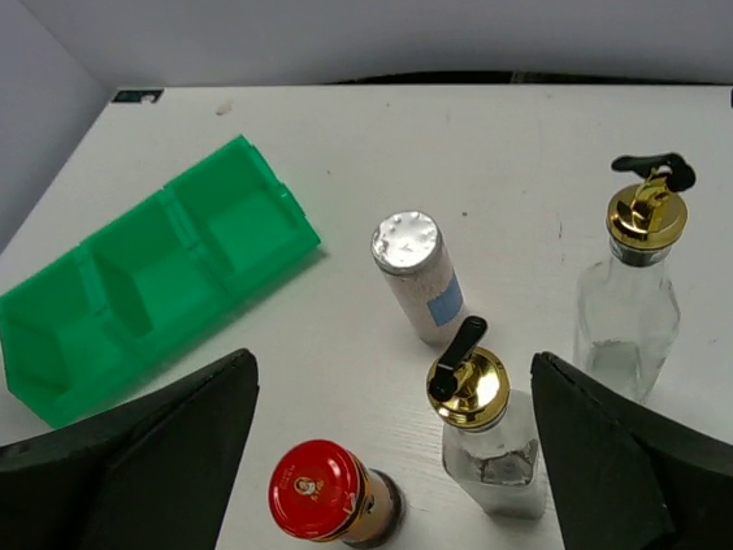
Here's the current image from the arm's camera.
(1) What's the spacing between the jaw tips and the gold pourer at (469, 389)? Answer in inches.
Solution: roughly 2.7in
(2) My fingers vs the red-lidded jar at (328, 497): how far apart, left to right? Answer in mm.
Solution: left by 53mm
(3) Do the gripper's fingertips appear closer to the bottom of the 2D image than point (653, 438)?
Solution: no
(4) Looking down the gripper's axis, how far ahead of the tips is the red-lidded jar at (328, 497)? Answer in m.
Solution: roughly 0.032m
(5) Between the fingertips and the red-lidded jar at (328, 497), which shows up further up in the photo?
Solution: the fingertips
